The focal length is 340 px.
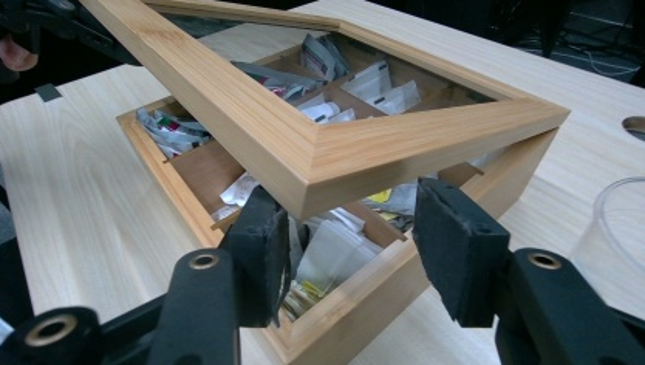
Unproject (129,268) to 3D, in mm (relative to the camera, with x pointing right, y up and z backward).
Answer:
(-144, -64, -249)

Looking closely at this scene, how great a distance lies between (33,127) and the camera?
0.384m

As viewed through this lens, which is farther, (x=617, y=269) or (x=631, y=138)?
(x=631, y=138)

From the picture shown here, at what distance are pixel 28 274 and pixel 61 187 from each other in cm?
9.3

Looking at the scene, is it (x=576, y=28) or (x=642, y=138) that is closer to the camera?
(x=642, y=138)

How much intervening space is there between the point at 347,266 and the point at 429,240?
0.320 ft

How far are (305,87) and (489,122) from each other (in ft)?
0.478

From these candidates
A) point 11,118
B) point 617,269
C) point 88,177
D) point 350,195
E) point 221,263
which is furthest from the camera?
point 11,118

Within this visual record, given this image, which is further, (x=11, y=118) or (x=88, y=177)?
(x=11, y=118)

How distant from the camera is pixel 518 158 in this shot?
8.16 inches

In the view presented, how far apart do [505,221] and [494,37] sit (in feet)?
5.667

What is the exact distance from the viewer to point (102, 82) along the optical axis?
45.0 cm

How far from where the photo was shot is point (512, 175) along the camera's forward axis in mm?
212

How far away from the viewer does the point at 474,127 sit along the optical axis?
15.5 centimetres

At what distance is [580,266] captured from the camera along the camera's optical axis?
16.4cm

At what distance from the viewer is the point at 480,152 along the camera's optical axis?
0.519 ft

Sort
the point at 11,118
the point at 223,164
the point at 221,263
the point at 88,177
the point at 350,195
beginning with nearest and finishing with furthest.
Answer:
the point at 221,263 → the point at 350,195 → the point at 223,164 → the point at 88,177 → the point at 11,118

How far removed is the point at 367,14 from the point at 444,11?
49.84 inches

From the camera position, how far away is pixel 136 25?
163mm

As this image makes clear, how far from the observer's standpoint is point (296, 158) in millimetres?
81

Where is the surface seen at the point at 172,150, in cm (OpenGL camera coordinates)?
(-10.5, 2.2, -23.5)

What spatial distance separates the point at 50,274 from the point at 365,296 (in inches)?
9.59

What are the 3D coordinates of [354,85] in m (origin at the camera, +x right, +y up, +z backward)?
(0.028, 0.083, -0.286)
